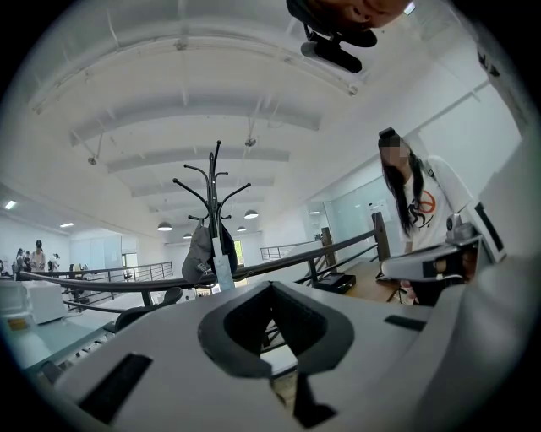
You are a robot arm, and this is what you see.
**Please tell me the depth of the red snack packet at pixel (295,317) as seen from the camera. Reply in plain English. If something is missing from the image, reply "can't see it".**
can't see it

**In terms of depth, which comes first from the camera: point (156,200) or point (231,138)? Reply in plain English.**
Comparing point (156,200) and point (231,138), the smaller distance from the camera belongs to point (231,138).

**I want to know how far point (224,133) is from the dark railing at pixel (323,251). Reply in plain English. If something is missing from the image, reply "can't see it".**
The vector from point (224,133) to the dark railing at pixel (323,251) has a length of 3.23 m.

**Looking at this photo, is point (173,281) farther from the camera than point (177,130)?**
no

**From the camera, how far is the white ceiling at pixel (212,110)? Reply in plain English. If something is missing from the image, reply "can't see it".**
In this image, the depth of the white ceiling at pixel (212,110) is roughly 1.98 m.

